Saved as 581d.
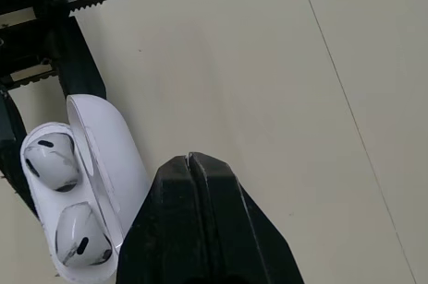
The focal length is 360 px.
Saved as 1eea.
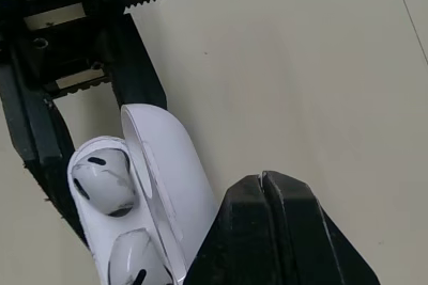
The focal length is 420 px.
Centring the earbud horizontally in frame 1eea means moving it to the right.
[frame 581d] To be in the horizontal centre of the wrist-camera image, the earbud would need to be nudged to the right.
